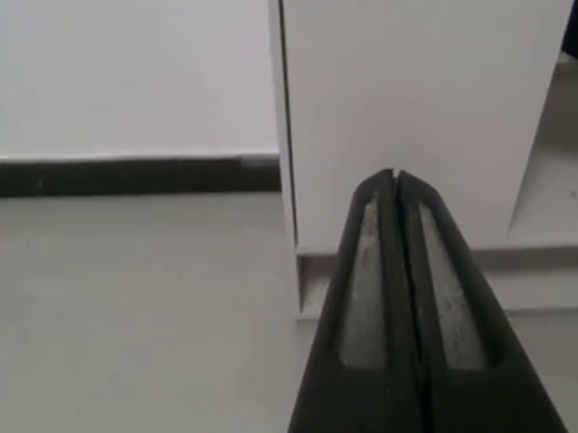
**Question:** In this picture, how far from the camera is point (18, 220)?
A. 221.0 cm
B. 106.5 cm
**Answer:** B.

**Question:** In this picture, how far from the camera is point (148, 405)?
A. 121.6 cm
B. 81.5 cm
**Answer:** B.

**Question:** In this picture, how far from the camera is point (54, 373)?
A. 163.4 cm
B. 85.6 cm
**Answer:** B.

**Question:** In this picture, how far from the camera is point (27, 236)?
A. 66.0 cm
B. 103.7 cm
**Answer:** B.

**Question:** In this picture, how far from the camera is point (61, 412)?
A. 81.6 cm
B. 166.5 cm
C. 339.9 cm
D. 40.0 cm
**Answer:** A.

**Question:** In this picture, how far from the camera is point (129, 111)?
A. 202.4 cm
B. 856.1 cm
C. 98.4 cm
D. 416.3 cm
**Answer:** C.

